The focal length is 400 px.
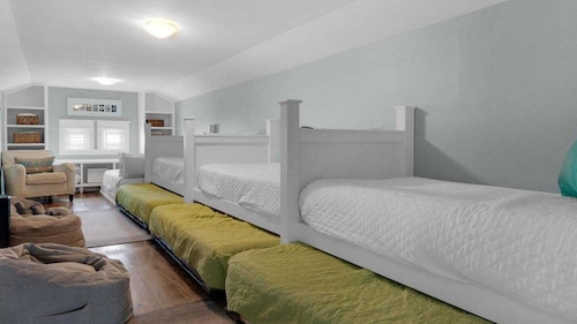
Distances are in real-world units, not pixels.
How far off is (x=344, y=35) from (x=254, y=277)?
2398mm

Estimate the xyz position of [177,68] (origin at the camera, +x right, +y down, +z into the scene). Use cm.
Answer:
(-164, -138, 586)

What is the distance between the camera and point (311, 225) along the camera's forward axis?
2085 millimetres

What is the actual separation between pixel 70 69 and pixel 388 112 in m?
5.04

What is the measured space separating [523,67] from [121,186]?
15.0 ft

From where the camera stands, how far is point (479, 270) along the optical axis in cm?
124

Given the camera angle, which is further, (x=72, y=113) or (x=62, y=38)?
(x=72, y=113)

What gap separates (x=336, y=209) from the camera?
6.23 feet

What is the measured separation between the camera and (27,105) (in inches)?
277

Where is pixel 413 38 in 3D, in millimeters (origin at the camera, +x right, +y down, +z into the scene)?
(903, -892, 2912)

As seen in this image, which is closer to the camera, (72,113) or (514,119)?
(514,119)

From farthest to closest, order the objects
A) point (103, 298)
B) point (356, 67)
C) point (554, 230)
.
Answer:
point (356, 67) → point (103, 298) → point (554, 230)

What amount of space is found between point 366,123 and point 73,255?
233 centimetres

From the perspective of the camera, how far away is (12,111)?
6.92 metres

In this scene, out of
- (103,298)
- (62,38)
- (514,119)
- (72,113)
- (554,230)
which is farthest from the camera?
(72,113)

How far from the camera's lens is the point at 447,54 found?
267 cm

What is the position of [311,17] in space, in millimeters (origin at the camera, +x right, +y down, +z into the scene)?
(191, -1238, 3442)

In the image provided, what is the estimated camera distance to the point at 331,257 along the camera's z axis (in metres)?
1.91

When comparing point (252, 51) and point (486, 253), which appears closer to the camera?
point (486, 253)

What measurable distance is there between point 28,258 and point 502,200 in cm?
217

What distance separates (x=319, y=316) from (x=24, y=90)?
7674 mm

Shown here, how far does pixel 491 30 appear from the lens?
2407 millimetres

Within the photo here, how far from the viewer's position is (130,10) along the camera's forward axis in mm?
3404
